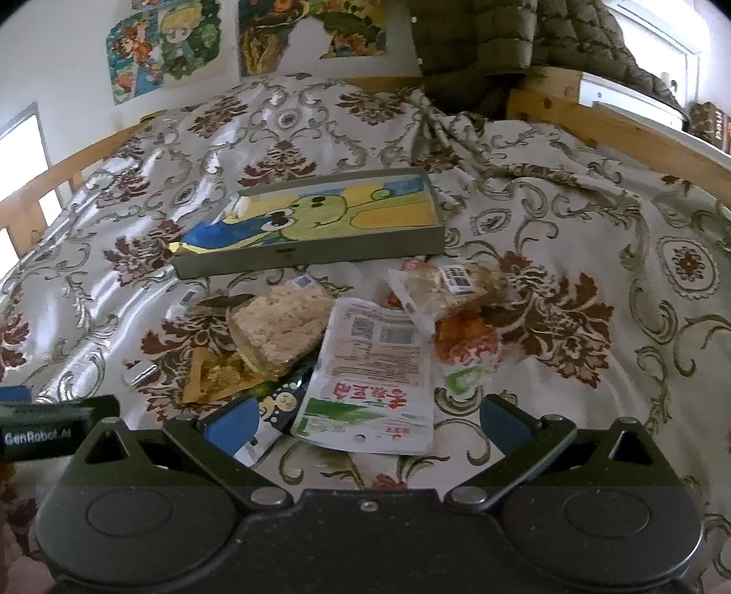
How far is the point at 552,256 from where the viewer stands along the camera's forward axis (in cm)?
36.2

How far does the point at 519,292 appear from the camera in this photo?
0.331 meters

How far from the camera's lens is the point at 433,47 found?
71.9 cm

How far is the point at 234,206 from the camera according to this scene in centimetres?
56.5

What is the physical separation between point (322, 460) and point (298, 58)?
1268 mm

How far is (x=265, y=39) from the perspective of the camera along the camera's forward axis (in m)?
0.878

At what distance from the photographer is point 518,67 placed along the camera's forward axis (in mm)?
533

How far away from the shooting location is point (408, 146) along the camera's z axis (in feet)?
2.084

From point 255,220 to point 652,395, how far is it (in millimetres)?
593

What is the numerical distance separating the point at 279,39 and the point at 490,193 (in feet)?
3.381

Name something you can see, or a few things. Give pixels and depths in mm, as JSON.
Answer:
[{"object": "grey tray", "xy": [315, 255], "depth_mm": 392}, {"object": "white-and-green pouch", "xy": [373, 374], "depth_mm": 274}]

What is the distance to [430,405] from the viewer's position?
0.816ft

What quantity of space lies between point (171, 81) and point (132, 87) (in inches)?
7.17

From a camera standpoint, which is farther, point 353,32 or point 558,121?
point 353,32

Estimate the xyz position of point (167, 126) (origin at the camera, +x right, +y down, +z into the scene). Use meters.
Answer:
(-0.656, -0.613, 0.841)

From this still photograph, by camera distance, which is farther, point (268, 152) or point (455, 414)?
point (268, 152)

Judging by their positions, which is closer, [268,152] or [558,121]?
[558,121]

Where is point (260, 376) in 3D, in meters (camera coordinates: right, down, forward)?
(-0.094, 0.052, 0.281)
